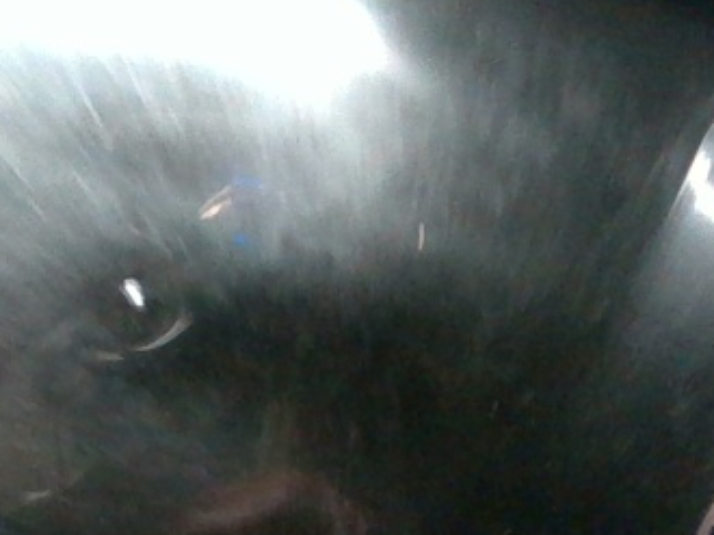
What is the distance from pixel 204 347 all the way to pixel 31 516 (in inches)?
2.44

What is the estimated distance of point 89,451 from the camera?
0.194 m

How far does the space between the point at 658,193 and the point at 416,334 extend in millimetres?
62

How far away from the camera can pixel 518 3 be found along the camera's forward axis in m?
0.192

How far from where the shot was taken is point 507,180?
19.7 cm

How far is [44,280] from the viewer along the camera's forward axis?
0.187 meters

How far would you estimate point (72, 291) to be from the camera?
18.8 cm

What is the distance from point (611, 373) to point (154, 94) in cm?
12.4

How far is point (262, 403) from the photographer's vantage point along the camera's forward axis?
0.648 feet

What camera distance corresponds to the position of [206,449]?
198 millimetres

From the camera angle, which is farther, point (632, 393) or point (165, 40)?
point (632, 393)

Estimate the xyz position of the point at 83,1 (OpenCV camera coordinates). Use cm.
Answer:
(-5.9, -5.8, 18.0)

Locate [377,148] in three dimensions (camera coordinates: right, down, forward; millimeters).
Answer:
(4, -26, 192)

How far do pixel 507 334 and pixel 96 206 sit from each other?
0.099 m

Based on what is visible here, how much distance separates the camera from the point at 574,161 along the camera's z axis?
19.8 cm

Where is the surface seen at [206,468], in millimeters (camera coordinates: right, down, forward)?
(-37, 49, 198)

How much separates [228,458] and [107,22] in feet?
0.339

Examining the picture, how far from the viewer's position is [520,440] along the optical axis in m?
0.206

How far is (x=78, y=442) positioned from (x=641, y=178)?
144mm
